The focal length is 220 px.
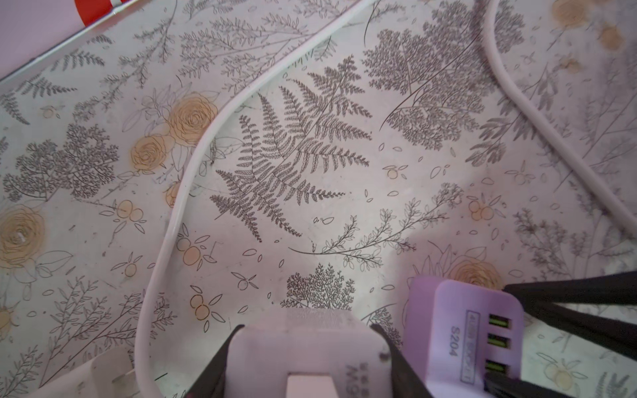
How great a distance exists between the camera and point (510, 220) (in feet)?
0.52

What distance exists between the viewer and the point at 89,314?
5.96 inches

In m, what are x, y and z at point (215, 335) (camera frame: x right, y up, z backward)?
(-0.063, -0.079, -0.148)

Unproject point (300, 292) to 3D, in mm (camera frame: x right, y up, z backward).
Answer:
(-7, -54, -152)

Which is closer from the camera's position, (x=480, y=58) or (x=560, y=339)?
(x=560, y=339)

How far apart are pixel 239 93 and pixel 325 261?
13.4 cm

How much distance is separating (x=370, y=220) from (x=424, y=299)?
0.185 ft

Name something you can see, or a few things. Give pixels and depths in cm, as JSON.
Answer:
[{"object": "white plug", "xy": [303, 355], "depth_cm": 6.7}]

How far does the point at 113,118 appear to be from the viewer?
0.18 m

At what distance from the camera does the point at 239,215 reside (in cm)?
16.2

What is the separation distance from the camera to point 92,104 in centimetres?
17.9

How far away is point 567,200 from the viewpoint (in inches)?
6.37

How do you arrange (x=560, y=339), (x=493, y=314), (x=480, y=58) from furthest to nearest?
(x=480, y=58) > (x=560, y=339) > (x=493, y=314)

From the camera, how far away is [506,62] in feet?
0.59

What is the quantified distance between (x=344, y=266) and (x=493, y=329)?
0.285 feet

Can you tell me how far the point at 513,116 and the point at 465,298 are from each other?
142 millimetres

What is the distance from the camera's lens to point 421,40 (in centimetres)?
18.5

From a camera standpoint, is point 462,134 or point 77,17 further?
point 77,17
